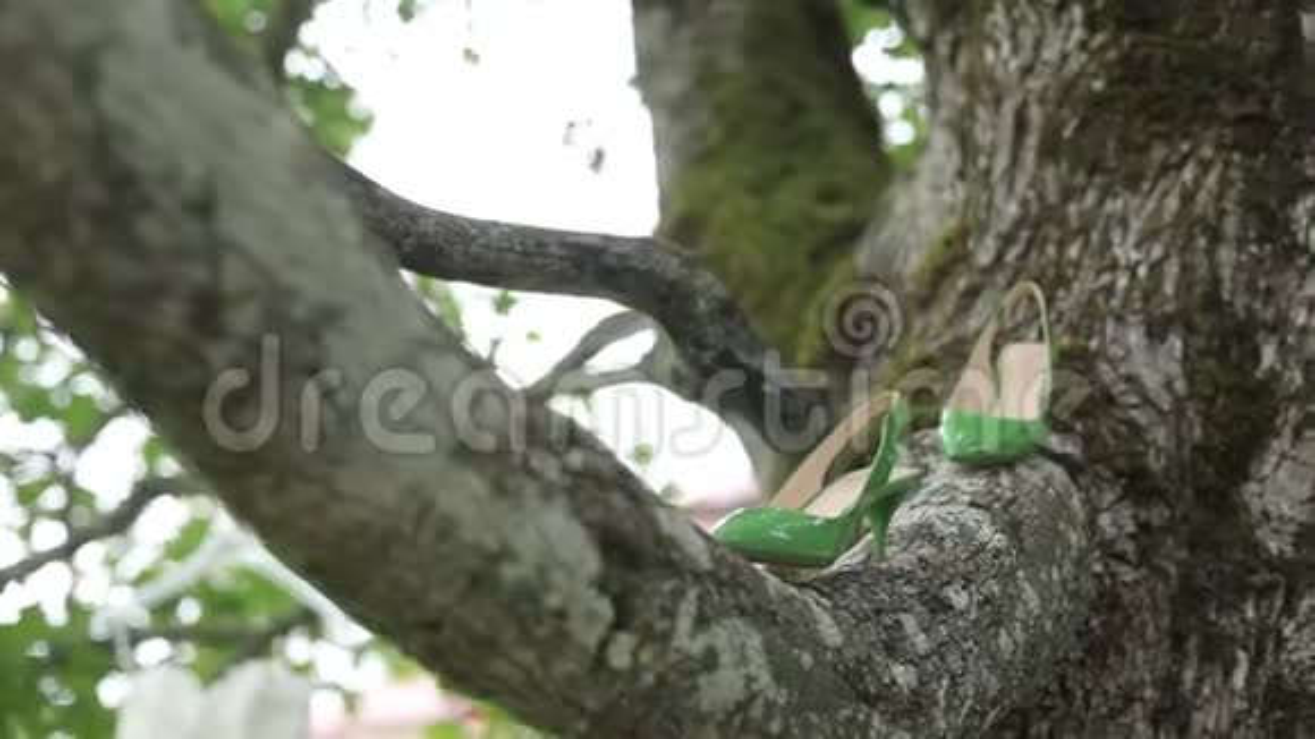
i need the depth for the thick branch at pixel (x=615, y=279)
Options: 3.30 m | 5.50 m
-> 3.30 m
